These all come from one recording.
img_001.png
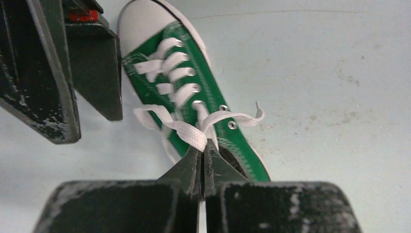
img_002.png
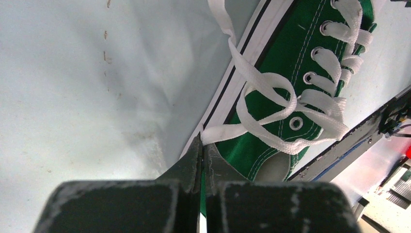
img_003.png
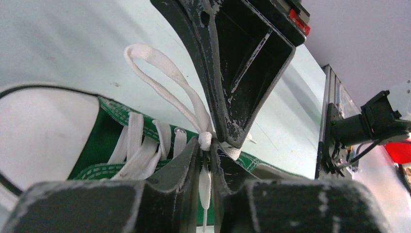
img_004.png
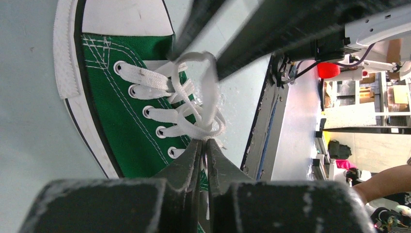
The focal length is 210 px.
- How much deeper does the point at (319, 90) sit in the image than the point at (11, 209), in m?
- approximately 0.81 metres
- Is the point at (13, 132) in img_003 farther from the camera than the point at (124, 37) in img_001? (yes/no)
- no
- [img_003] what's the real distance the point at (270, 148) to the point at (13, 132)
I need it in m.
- approximately 0.29 metres
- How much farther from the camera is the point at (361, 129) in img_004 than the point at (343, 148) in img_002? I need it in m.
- 3.23 metres
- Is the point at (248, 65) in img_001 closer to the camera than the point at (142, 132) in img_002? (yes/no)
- no
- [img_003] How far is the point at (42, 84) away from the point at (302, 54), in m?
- approximately 0.59 metres
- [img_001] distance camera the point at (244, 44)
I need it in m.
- approximately 0.24 metres
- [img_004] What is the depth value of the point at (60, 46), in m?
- approximately 0.12 metres
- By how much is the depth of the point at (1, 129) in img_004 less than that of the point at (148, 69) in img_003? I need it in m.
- 0.11 metres
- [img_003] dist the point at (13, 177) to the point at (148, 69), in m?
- approximately 0.14 metres
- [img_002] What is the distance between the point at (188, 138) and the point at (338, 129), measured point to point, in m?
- approximately 0.11 metres
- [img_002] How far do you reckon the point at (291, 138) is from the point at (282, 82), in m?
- approximately 0.04 metres
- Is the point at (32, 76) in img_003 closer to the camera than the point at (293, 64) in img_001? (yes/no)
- yes
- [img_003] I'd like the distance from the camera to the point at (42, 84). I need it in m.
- approximately 0.16 metres
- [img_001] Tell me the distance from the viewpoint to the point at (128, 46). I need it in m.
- approximately 0.21 metres
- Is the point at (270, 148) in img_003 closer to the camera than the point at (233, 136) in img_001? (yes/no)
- no
